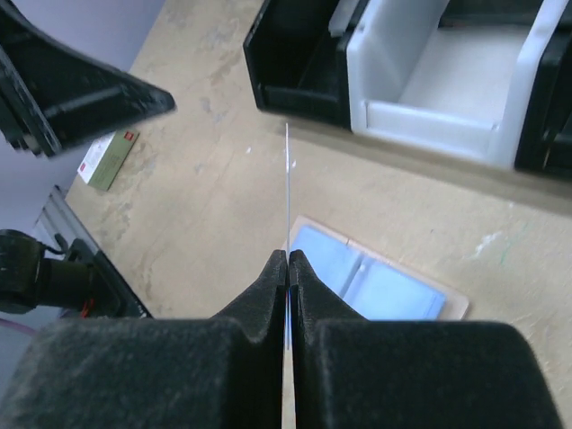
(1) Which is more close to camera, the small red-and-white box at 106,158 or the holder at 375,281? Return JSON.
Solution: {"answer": "holder"}
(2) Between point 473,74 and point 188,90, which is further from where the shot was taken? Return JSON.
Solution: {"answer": "point 188,90"}
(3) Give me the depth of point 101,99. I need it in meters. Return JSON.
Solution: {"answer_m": 0.225}
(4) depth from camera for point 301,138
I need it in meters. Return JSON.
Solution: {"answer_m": 0.356}
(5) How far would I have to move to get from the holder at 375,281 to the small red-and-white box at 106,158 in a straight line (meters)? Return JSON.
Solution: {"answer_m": 0.466}
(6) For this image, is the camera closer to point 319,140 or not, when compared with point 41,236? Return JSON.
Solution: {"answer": true}
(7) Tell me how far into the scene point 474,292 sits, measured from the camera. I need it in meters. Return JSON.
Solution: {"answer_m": 0.228}
